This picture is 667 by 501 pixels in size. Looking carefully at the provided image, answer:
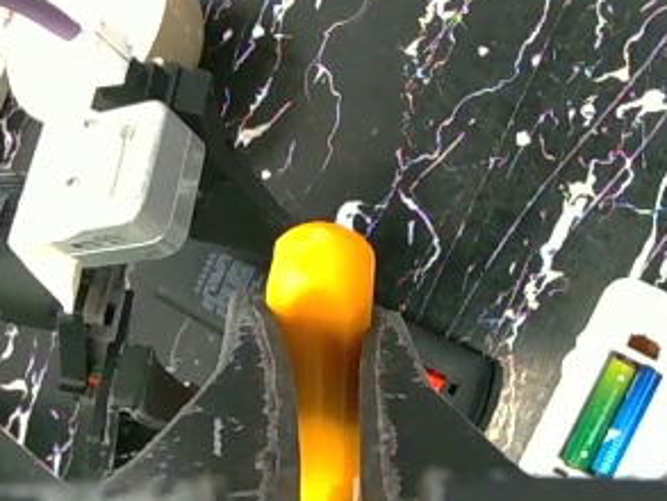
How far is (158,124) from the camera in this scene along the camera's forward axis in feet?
0.838

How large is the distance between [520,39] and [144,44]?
0.591 ft

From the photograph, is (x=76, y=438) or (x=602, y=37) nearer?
(x=602, y=37)

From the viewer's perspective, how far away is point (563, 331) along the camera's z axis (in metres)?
0.360

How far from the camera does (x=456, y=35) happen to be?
41.4 cm

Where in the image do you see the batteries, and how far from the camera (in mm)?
(613, 413), 325 mm

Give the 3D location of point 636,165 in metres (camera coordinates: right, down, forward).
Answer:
(0.123, -0.035, 0.357)

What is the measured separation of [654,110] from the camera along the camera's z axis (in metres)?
0.358

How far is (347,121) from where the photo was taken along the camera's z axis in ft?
1.431

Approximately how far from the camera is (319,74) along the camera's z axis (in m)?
0.451

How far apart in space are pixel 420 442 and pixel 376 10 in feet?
1.229

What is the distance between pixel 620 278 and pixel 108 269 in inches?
7.40

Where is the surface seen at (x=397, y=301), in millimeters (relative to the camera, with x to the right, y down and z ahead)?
(29, 23, 402)

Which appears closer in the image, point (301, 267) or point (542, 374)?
point (301, 267)

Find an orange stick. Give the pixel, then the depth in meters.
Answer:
[319, 274], 0.125 meters

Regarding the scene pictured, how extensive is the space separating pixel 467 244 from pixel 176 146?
0.167 metres

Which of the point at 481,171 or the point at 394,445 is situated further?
the point at 481,171

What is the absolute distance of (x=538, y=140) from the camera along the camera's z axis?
0.382m

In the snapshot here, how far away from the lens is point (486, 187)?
39.1cm
